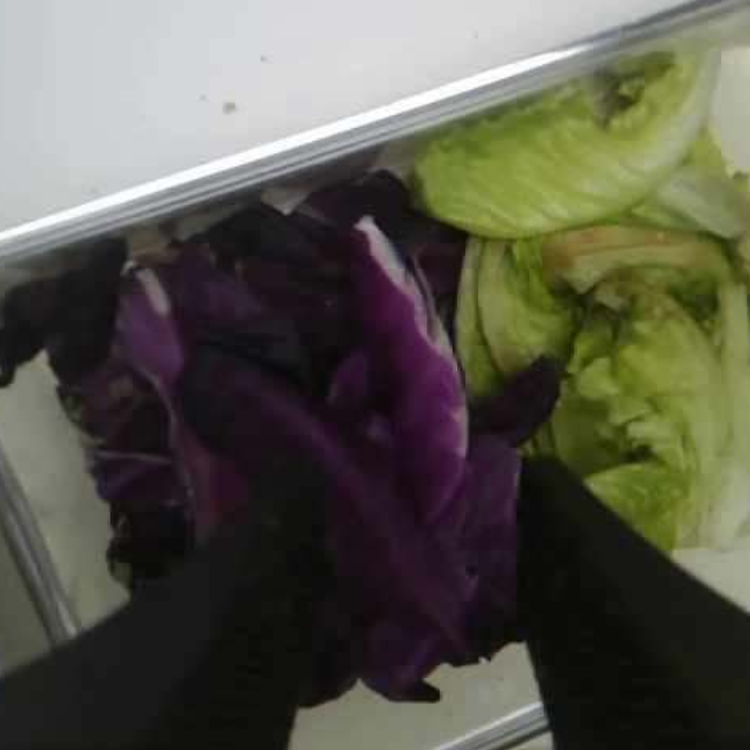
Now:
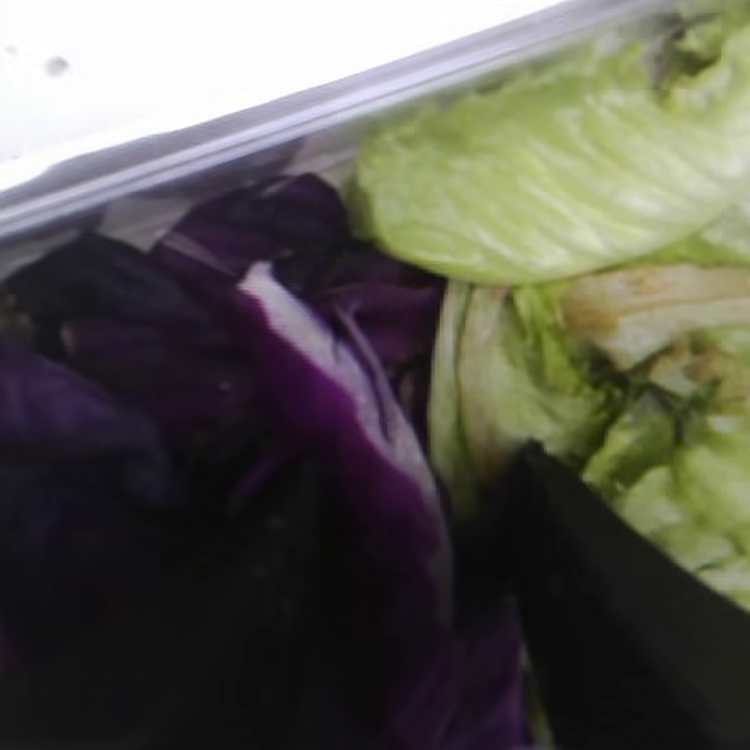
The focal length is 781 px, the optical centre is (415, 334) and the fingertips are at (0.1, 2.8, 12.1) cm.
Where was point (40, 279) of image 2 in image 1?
[225, 231]
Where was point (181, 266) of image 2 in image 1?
[307, 224]
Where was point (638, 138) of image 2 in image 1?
[588, 148]
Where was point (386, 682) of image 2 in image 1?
[427, 486]
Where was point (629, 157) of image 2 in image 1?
[582, 160]
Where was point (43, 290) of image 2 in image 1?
[228, 237]
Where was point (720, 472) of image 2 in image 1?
[641, 359]
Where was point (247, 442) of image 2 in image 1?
[343, 338]
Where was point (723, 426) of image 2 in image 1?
[641, 327]
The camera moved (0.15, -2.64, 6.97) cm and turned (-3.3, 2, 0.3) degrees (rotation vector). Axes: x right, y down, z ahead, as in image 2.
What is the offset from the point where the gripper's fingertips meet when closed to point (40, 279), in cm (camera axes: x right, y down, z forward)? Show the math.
Same point in image 1: (225, 231)
Lens distortion: small
Without the rotation = (225, 231) rotated by (3.3, -2, -0.3) degrees = (193, 185)
Shift in x = 193 − 40 = 153 px
Pixels from centre = 193 − 415 = -222 px
Depth = (focal length × move right − pixels from centre × move ahead) / shift = (781 × 0.15 − (-222) × 6.97) / 153 = (117.15 − (-1547.34)) / 153 = 1664.49 / 153 = 10.9 cm
Right of the camera = (x − centre x) × depth / focal length = (40 − 415) × 10.9 / 781 = -5.2 cm
Down from the camera = (y − centre y) × depth / focal length = (279 − 334) × 10.9 / 781 = -0.8 cm
From the fingertips = (right, down, depth) − fingertips = (-5.2, -0.8, 10.9) − (0.1, 2.8, 12.1) = (-5.3, -3.6, -1.2) cm
Between the fingers? no
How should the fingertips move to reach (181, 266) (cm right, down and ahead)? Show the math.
Same point in image 1: (307, 224)
Lens distortion: small
Without the rotation = (307, 224) rotated by (3.3, -2, -0.3) degrees = (277, 178)
Shift in x = 277 − 181 = 96 px
Pixels from centre = 277 − 415 = -138 px
Depth = (focal length × move right − pixels from centre × move ahead) / shift = (781 × 0.15 − (-138) × 6.97) / 96 = (117.15 − (-961.86)) / 96 = 1079.01 / 96 = 11.2 cm
Right of the camera = (x − centre x) × depth / focal length = (181 − 415) × 11.2 / 781 = -3.4 cm
Down from the camera = (y − centre y) × depth / focal length = (266 − 334) × 11.2 / 781 = -1.0 cm
From the fingertips = (right, down, depth) − fingertips = (-3.4, -1.0, 11.2) − (0.1, 2.8, 12.1) = (-3.5, -3.8, -0.9) cm
Between the fingers? no
